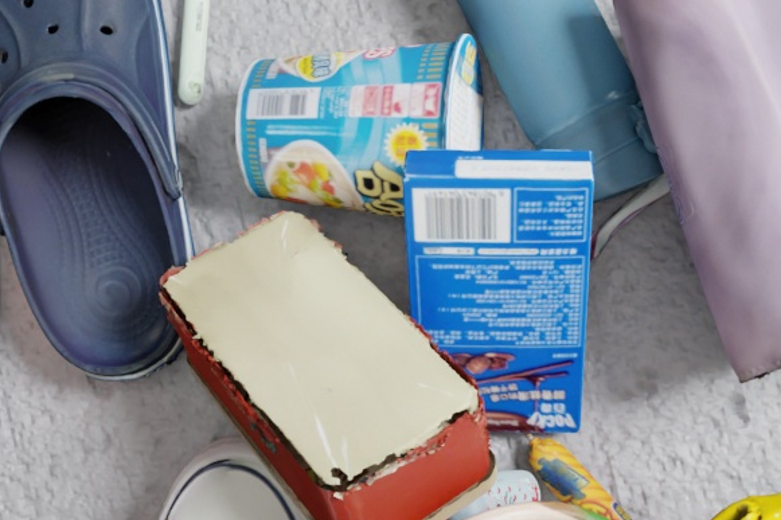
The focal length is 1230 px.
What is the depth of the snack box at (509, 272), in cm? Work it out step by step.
Edge pixels: (498, 149), (498, 430)
Real size ≈ 13.5 cm
Apparent size = 430 − 149 = 281 px
Depth = focal length × real size ÷ apparent size = 1230 × 13.5 ÷ 281 = 59.1 cm
